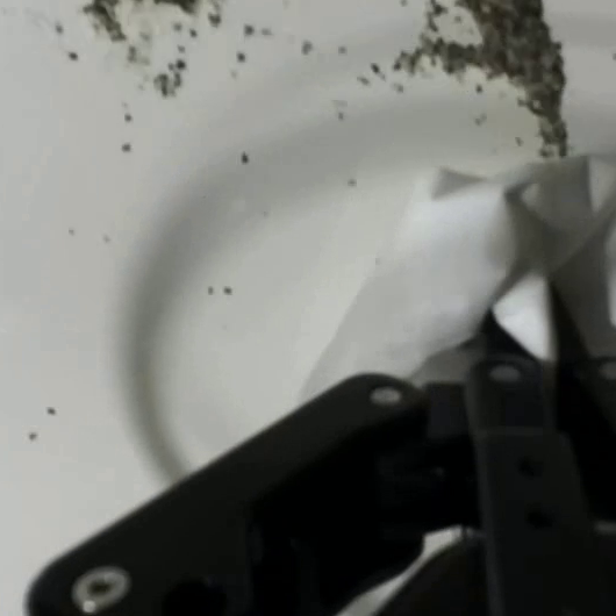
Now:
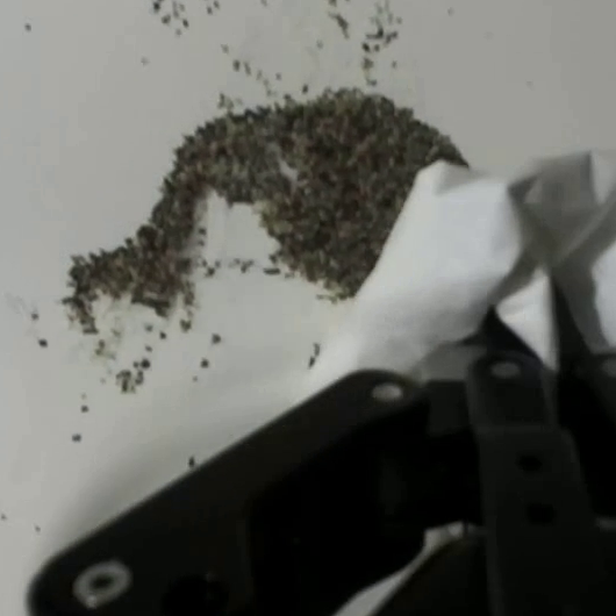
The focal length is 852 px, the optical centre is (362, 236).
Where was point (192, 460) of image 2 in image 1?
[246, 160]
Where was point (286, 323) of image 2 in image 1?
[321, 5]
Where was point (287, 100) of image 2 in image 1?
out of view
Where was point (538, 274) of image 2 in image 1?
moved
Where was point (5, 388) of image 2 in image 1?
[46, 108]
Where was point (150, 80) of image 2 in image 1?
out of view
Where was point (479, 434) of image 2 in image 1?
on the gripper
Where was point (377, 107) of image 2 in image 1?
out of view
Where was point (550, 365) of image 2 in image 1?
on the gripper
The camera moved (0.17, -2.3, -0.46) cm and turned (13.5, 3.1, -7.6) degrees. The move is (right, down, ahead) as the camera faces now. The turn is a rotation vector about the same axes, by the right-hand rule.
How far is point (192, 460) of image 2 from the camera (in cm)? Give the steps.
Same point in image 1: (246, 160)
Lens distortion: small
With the camera's turn undone = (246, 160) rotated by (-13.5, -3.1, 7.6) degrees = (196, 343)
Disparity in y = 343 - 460 = -117 px
Pixels from centre = 343 - 236 = 107 px
Depth = (focal length * move down - pixels from centre * move ahead) / disparity = (852 * (-2.3) - 107 * (-0.46)) / (-117) = (-1959.6 - (-49.22)) / (-117) = -1910.38 / (-117) = 16.3 cm
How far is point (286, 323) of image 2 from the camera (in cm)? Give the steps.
Same point in image 1: (321, 5)
Lens distortion: small
With the camera's turn undone = (321, 5) rotated by (-13.5, -3.1, 7.6) degrees = (294, 204)
Disparity in y = 204 - 323 = -119 px
Pixels from centre = 204 - 236 = -32 px
Depth = (focal length * move down - pixels from centre * move ahead) / disparity = (852 * (-2.3) - (-32) * (-0.46)) / (-119) = (-1959.6 - 14.72) / (-119) = -1974.32 / (-119) = 16.6 cm
